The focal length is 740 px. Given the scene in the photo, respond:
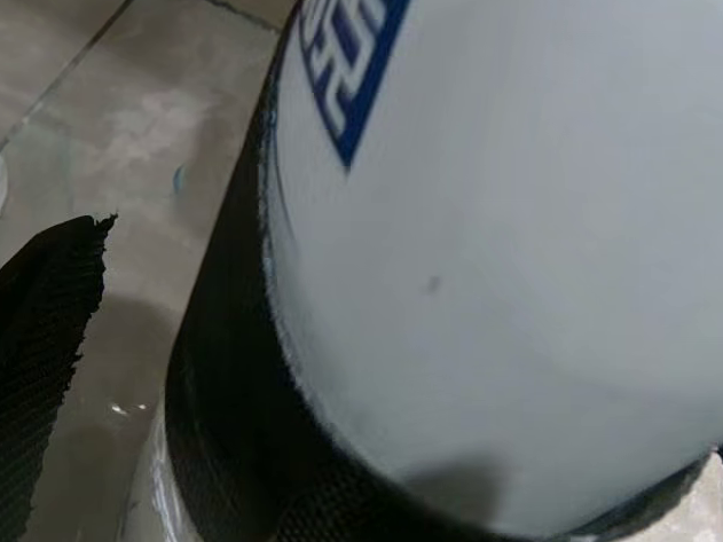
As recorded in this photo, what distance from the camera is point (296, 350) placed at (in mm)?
69

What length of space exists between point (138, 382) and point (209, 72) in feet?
0.579

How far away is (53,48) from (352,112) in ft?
1.070

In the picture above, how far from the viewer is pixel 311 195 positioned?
0.201ft

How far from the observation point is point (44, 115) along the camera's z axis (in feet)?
1.012

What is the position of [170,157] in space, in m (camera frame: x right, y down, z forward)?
(-0.085, -0.050, 0.320)

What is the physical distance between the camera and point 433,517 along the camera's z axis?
0.073m

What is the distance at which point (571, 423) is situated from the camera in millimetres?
62

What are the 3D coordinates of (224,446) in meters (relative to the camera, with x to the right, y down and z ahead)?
(-0.017, 0.021, 0.086)

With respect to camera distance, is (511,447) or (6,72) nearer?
(511,447)

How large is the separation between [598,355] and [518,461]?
15 mm

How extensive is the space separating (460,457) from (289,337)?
1.9cm

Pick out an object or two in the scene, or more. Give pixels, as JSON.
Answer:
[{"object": "blue label", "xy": [362, 23]}]

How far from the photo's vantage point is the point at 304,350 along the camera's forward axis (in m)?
0.068

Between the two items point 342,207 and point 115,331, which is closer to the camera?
point 342,207

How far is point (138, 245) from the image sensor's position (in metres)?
0.286

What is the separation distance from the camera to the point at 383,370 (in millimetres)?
64

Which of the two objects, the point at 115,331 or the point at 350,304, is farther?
the point at 115,331
